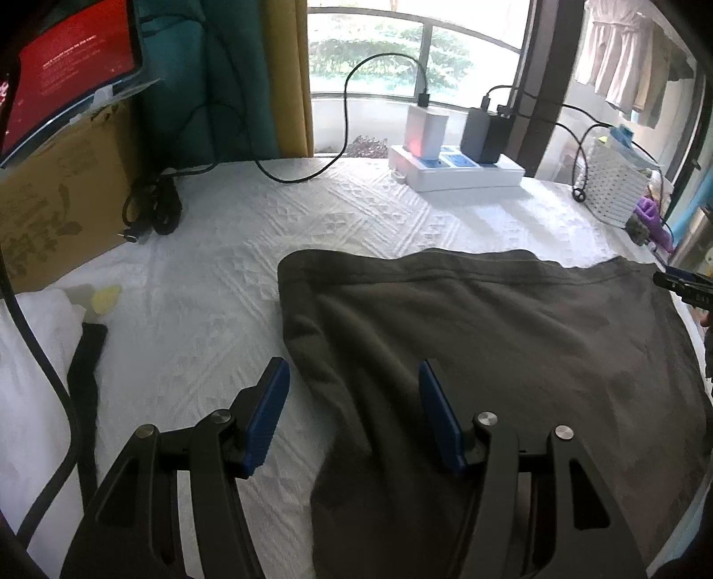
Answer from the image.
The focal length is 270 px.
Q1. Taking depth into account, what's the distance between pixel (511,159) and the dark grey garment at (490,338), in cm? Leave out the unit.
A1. 39.5

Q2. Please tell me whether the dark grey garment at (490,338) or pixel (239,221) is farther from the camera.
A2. pixel (239,221)

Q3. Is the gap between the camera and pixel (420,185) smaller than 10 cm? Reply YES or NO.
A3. NO

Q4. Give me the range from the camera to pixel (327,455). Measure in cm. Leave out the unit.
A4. 11.5

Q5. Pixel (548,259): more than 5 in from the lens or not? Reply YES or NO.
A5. YES

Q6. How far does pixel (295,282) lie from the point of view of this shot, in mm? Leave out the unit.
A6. 161

